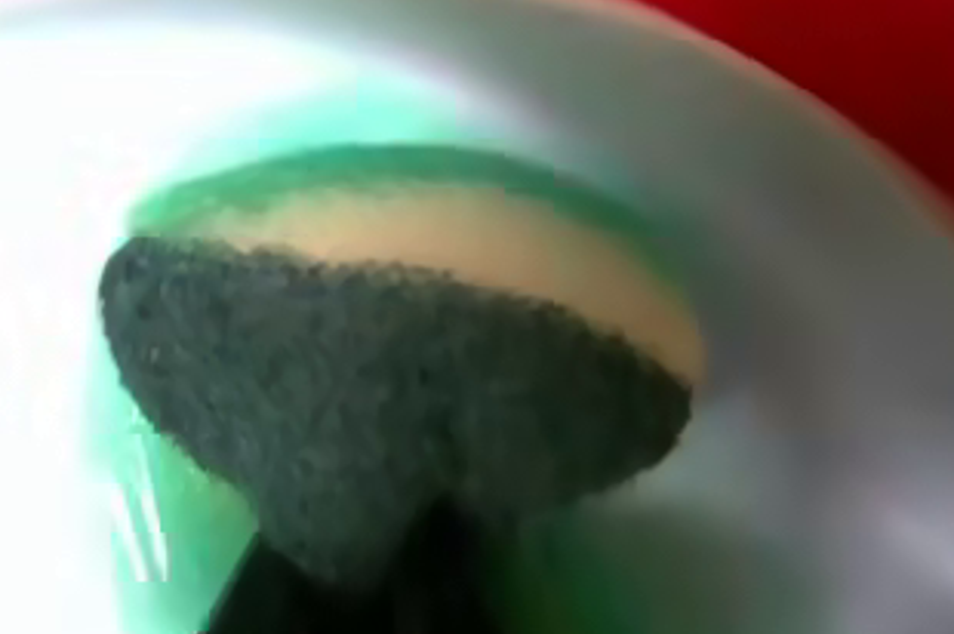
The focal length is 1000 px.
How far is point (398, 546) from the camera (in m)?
0.084
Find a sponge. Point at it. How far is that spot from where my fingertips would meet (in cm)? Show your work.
Where the fingertips would meet: at (350, 555), depth ≈ 9.5 cm
Sponge: at (401, 327), depth ≈ 8.9 cm
Forward = object depth − fingertip depth = 8.9 − 9.5 = -0.6 cm
Right of the fingertips ≈ 0.5 cm
Down from the fingertips ≈ -2.3 cm
Straight-line distance = √(forward² + right² + down²) = √((-0.6)² + 0.5² + (-2.3)²) = 2.4 cm
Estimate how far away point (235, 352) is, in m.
0.087
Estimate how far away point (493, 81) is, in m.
0.093
